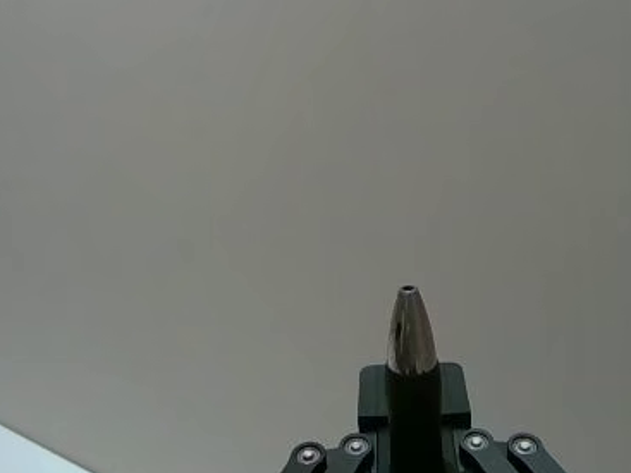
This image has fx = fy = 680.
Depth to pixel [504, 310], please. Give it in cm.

about 31.0 centimeters

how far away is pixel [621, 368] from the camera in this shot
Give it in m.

about 0.278 meters

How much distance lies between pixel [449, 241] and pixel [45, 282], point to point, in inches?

about 14.4 inches

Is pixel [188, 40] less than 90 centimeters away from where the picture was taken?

yes

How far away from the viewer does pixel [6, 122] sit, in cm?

about 55.9 centimeters

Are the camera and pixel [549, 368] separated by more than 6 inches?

yes

